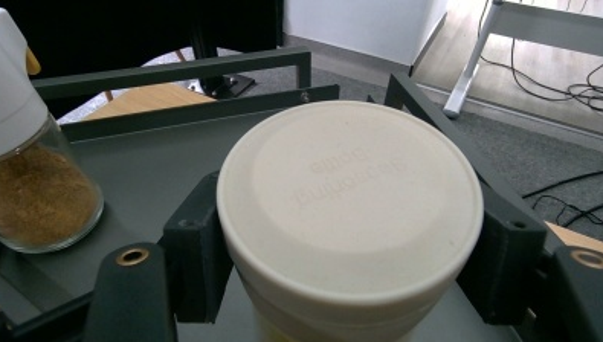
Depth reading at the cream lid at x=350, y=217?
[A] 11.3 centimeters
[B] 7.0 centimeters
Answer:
B
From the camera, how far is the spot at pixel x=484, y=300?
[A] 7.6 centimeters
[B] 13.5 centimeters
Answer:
A
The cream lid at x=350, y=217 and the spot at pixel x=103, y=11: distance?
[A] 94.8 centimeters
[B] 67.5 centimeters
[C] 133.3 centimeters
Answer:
C
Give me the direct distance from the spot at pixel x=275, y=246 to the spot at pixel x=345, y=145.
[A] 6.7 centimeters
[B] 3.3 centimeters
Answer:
B
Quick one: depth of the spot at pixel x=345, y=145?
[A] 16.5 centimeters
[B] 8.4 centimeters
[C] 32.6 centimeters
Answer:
B
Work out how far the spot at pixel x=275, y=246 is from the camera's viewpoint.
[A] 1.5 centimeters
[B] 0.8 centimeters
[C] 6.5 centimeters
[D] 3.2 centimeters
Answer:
C
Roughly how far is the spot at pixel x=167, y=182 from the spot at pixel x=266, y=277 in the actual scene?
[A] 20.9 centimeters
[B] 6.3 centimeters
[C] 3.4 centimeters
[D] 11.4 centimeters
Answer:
A
